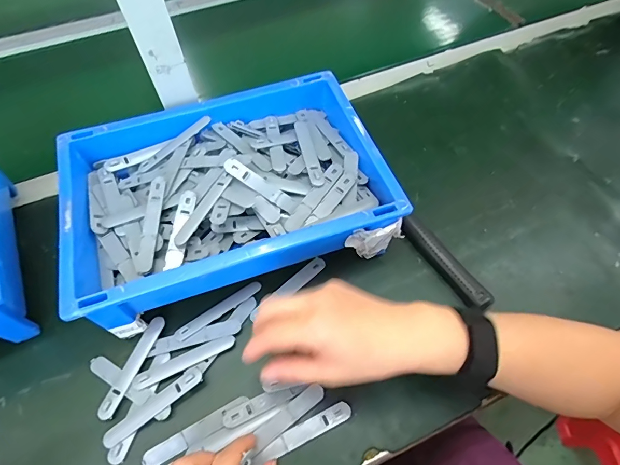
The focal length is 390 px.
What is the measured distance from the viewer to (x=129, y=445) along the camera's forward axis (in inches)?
13.06

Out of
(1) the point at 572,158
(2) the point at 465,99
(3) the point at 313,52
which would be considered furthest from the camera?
(3) the point at 313,52

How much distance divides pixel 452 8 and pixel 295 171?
2.038ft

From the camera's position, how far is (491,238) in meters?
0.44

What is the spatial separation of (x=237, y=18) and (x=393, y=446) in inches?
79.50

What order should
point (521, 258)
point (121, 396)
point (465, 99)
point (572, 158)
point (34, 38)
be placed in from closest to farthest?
point (121, 396) → point (521, 258) → point (572, 158) → point (465, 99) → point (34, 38)

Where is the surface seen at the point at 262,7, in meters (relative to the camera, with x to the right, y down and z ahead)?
(-0.220, -1.043, 1.817)

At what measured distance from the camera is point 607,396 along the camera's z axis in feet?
0.99

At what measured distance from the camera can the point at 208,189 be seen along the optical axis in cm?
39.1

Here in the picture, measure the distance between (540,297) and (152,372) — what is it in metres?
0.39

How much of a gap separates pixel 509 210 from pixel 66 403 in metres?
0.50

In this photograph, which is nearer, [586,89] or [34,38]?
[586,89]

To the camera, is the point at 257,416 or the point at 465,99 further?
the point at 465,99

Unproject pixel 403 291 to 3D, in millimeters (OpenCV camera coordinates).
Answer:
(97, 62, 409)

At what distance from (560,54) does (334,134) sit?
1.429 ft

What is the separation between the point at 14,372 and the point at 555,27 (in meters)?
0.87

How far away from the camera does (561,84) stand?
23.40 inches

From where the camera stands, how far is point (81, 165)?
1.387ft

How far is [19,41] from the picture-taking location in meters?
0.67

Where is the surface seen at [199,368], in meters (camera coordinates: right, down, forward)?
(-0.102, 0.125, 0.360)

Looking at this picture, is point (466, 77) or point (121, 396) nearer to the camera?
point (121, 396)

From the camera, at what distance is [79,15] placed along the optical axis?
2.225 ft

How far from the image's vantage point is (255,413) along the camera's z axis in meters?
0.34
